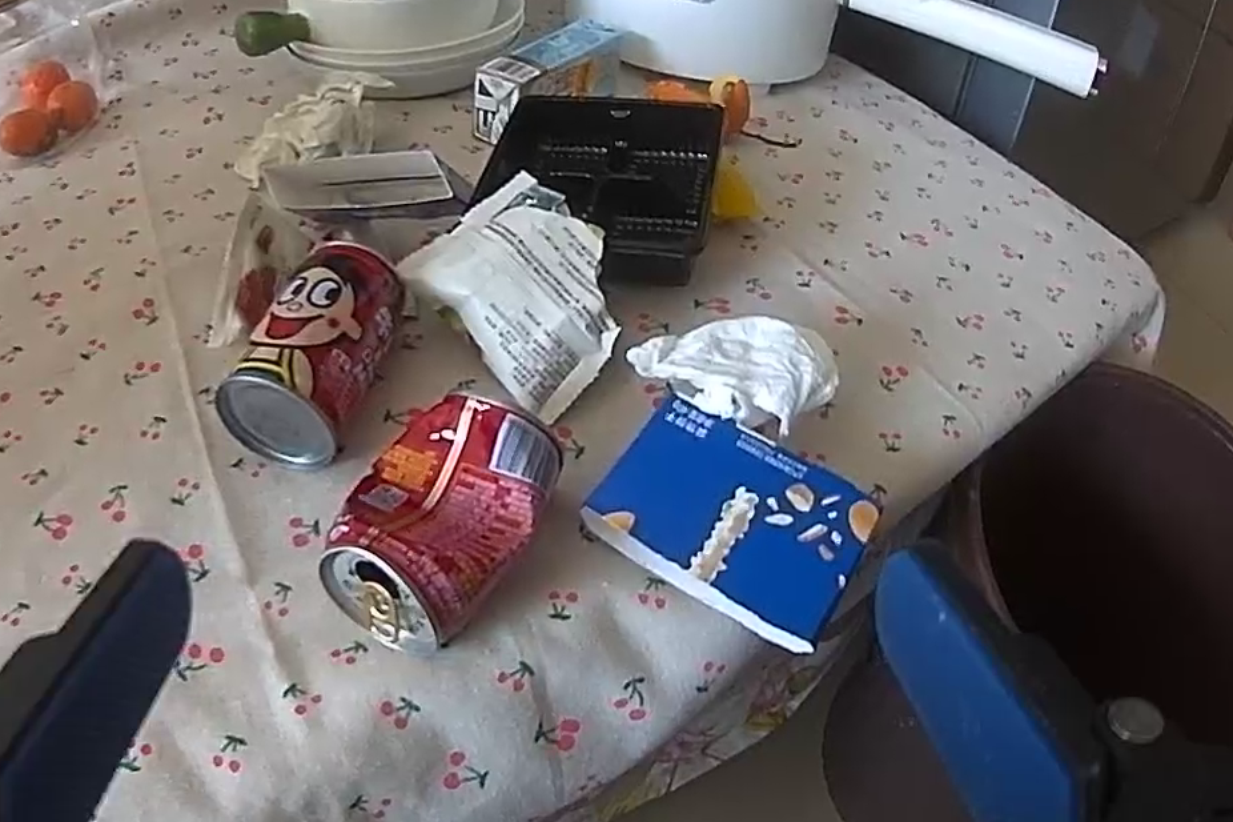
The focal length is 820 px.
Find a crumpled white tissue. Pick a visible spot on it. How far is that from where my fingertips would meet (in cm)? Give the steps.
Where the fingertips would meet: at (528, 533), depth ≈ 13.1 cm
Crumpled white tissue: at (740, 367), depth ≈ 29.7 cm
Ahead = object depth − fingertip depth = 29.7 − 13.1 = 16.6 cm
Right of the fingertips ≈ 7.9 cm
Down from the fingertips ≈ -1.7 cm
Total distance = √(ahead² + right² + down²) = √(16.6² + 7.9² + (-1.7)²) = 18.5 cm
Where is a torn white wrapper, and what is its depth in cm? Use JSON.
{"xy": [533, 289], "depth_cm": 33.5}
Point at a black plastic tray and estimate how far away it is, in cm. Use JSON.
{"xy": [614, 179], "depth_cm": 39.4}
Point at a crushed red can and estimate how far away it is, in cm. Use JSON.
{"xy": [448, 522], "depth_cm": 26.1}
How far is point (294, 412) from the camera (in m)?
0.29
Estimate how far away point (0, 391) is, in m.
0.33
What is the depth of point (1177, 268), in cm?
94.4
